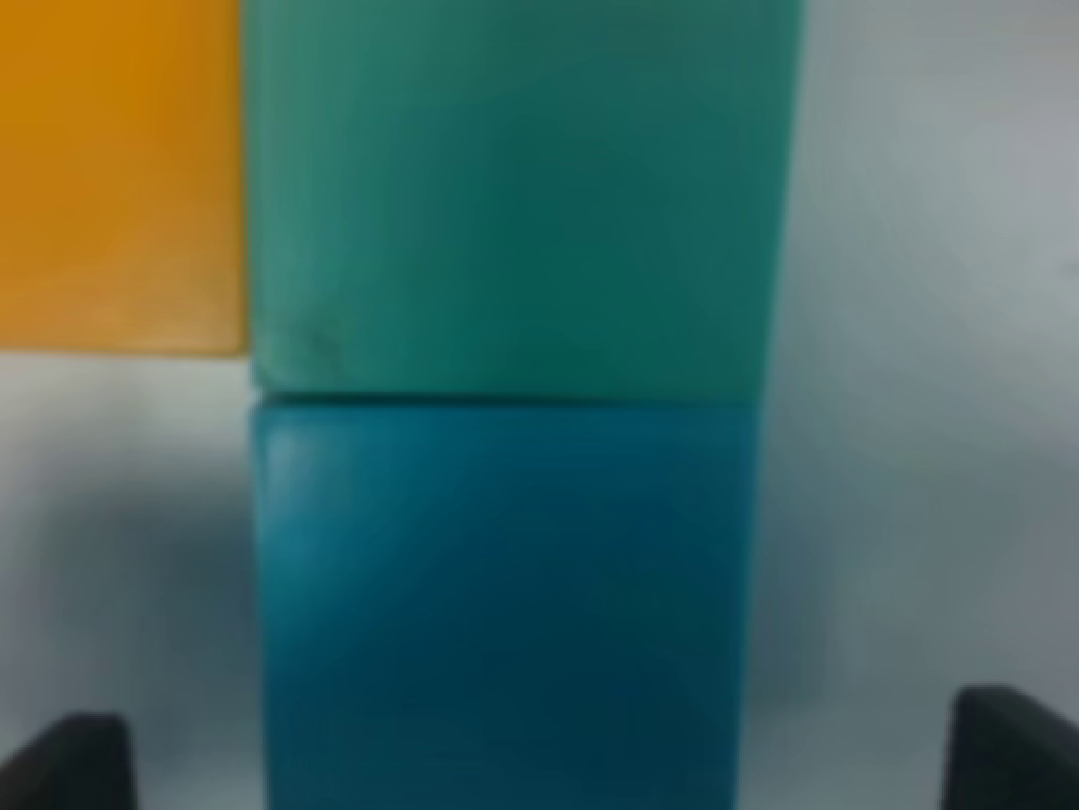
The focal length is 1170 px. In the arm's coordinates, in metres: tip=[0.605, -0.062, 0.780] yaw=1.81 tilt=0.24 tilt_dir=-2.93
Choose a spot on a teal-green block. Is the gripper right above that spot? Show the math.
Teal-green block: pixel (522, 193)
Going straight down, the gripper lands at: (511, 755)
Offset right in the picture ≈ -0.002 m
Offset up in the picture ≈ 0.055 m
Picture right, in the arm's axes = (cos(yaw), sin(yaw)) = (cos(1.81), sin(1.81)) = (-0.237, 0.972)
Picture up, in the arm's axes = (-sin(yaw), cos(yaw)) = (-0.972, -0.237)
Move = offset right · picture right + offset up · picture up = -0.002 · (-0.237, 0.972) + 0.055 · (-0.972, -0.237) = (-0.053, -0.015) m
Goal = tip + move = (0.605, -0.062) + (-0.053, -0.015) = (0.552, -0.077) m
Length of the move = √((-0.053)² + (-0.015)²) = 0.055 m
Lined up (within 0.02 m)? 0.055 ≥ 0.02, so no
